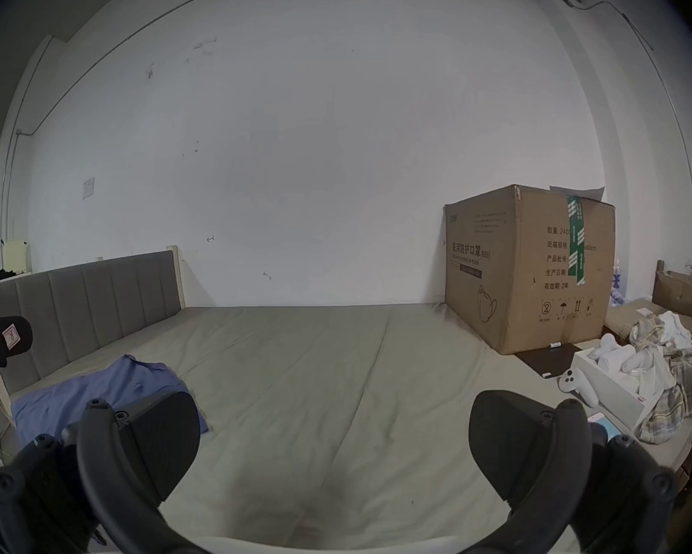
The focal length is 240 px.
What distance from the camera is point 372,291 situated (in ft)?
4.060

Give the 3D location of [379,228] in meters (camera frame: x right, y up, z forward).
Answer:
(0.167, 0.242, 1.185)

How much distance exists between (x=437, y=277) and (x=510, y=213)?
656mm

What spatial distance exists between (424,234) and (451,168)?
1.238 ft

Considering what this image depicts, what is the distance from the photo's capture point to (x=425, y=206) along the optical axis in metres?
1.152

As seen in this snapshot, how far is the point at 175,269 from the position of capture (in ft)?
3.974

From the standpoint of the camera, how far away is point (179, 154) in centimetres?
114.4

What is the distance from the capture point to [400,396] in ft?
1.617

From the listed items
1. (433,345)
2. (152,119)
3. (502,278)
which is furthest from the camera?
(152,119)

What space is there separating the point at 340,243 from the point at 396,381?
2.604 ft

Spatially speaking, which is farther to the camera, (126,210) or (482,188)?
(126,210)

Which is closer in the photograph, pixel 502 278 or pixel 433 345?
pixel 502 278

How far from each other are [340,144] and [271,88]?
555 mm

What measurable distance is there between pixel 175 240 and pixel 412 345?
1415 millimetres

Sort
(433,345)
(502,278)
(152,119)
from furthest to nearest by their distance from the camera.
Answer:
(152,119), (433,345), (502,278)

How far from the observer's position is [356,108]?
3.524 ft

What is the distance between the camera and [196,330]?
0.901 m

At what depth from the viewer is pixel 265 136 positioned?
1.122 m

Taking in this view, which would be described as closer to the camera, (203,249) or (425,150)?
(425,150)

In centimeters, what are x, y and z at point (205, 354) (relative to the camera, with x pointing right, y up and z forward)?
(-45.5, -25.5, 68.5)

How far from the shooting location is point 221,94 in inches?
42.32

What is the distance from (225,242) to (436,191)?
1149 mm

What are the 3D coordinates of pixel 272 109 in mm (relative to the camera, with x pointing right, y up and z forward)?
(-391, 919, 1092)
